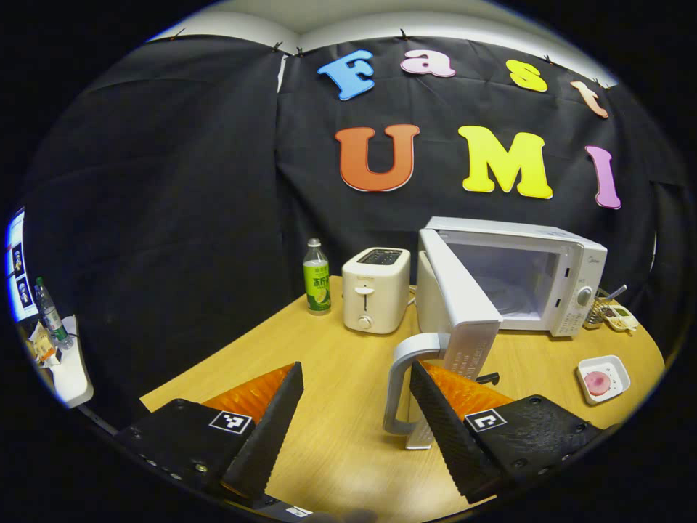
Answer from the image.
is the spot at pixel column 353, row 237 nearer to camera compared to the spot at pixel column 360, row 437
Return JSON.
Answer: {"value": false}
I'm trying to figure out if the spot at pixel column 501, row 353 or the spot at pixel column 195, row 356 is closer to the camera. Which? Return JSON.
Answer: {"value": "spot at pixel column 501, row 353"}
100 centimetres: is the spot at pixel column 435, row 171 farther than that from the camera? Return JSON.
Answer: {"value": false}
